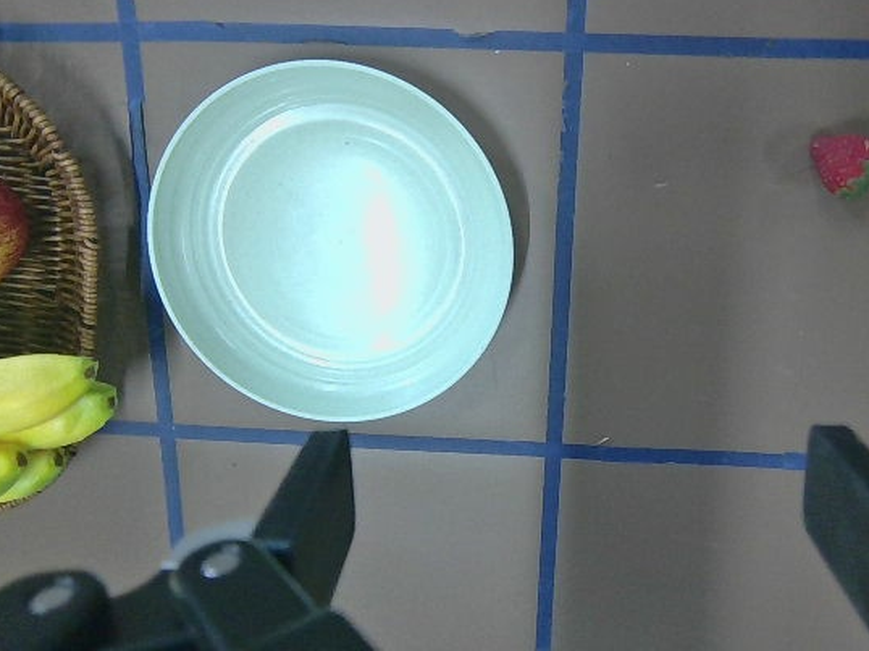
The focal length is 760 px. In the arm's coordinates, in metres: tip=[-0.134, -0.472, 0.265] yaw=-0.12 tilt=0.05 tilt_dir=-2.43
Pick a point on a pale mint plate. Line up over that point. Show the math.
Pale mint plate: at (333, 247)
Where the gripper would land: (570, 217)
Gap right in the picture ~ -0.131 m
Gap up in the picture ~ -0.015 m
Picture right, in the arm's axes = (cos(yaw), sin(yaw)) = (cos(-0.12), sin(-0.12)) = (0.993, -0.120)
Picture up, in the arm's axes = (-sin(yaw), cos(yaw)) = (0.120, 0.993)
Move = gap right * picture right + gap up * picture up = -0.131 * (0.993, -0.120) + (-0.015) * (0.120, 0.993) = (-0.132, 0.001) m
Goal = tip + move = (-0.134, -0.472) + (-0.132, 0.001) = (-0.266, -0.471) m
Length of the move = sqrt((-0.132)**2 + 0.001**2) = 0.132 m
Lined up already (within 0.02 m)? 0.132 >= 0.02, so no
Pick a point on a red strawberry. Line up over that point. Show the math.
Red strawberry: at (850, 159)
Where the gripper would land: (570, 217)
Gap right in the picture ~ 0.138 m
Gap up in the picture ~ 0.034 m
Picture right, in the arm's axes = (cos(yaw), sin(yaw)) = (cos(-0.12), sin(-0.12)) = (0.993, -0.120)
Picture up, in the arm's axes = (-sin(yaw), cos(yaw)) = (0.120, 0.993)
Move = gap right * picture right + gap up * picture up = 0.138 * (0.993, -0.120) + 0.034 * (0.120, 0.993) = (0.141, 0.017) m
Goal = tip + move = (-0.134, -0.472) + (0.141, 0.017) = (0.007, -0.455) m
Length of the move = sqrt(0.141**2 + 0.017**2) = 0.142 m
Lined up already (within 0.02 m)? 0.142 >= 0.02, so no
